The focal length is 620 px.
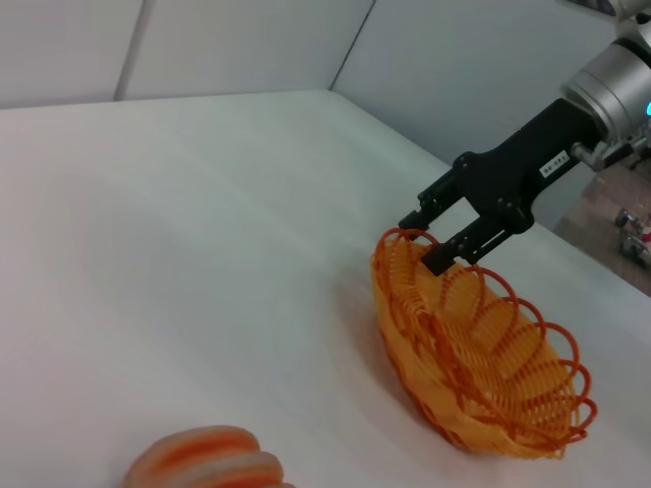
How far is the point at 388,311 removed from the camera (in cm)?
35.9

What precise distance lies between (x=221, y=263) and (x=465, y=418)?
169 millimetres

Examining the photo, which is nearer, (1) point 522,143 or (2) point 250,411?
(2) point 250,411

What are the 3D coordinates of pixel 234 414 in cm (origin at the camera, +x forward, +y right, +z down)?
(29.1, -3.9, 7.8)

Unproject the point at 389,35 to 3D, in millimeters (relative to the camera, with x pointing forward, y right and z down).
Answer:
(773, 87, -263)

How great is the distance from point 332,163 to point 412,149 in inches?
7.62

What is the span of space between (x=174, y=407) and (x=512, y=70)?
0.605 m

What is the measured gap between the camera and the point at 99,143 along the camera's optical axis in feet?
1.426

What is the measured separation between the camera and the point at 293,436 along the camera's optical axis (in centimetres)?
29.6

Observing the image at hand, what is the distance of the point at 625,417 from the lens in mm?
461

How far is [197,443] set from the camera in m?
0.221

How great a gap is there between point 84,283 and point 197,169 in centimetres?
17.6

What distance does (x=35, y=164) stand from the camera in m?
0.380

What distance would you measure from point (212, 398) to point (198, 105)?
0.352 metres

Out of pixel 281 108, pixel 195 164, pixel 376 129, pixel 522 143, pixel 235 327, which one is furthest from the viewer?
pixel 376 129

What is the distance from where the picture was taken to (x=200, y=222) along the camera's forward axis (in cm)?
41.3

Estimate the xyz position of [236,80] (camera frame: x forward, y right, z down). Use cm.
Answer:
(62.9, -8.3, -16.9)

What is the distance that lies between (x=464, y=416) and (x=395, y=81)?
56.1 centimetres

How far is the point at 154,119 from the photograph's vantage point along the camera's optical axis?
50.7 centimetres

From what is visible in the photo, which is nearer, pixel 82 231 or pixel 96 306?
pixel 96 306

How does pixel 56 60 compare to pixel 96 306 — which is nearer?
pixel 96 306

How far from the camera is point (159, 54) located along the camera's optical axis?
51.2 centimetres

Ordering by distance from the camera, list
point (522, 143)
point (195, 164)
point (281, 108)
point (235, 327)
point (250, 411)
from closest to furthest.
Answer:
point (250, 411) < point (235, 327) < point (522, 143) < point (195, 164) < point (281, 108)
